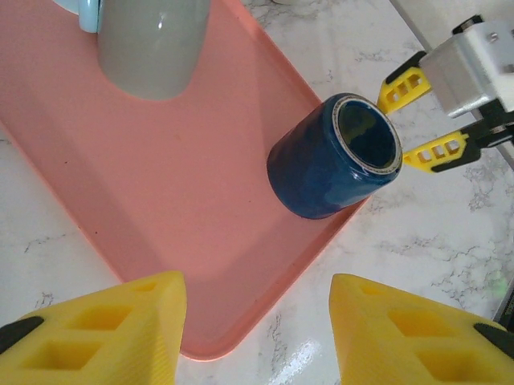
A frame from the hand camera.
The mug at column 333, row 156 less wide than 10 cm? Yes
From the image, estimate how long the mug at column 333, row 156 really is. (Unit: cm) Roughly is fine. ~11 cm
